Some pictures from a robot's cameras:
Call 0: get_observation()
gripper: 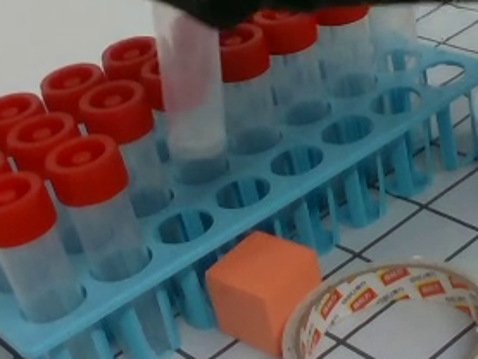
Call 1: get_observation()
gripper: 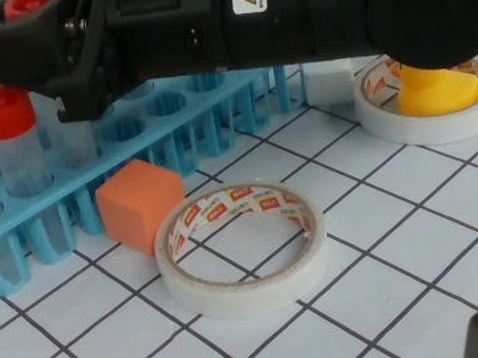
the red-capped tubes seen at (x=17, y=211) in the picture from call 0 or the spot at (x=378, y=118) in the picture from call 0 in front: The red-capped tubes seen at (x=17, y=211) in the picture from call 0.
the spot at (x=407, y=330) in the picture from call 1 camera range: 15 inches.
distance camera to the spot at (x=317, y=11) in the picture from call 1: 14 inches.
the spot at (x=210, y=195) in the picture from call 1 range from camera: 18 inches.
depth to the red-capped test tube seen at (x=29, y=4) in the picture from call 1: 15 inches.
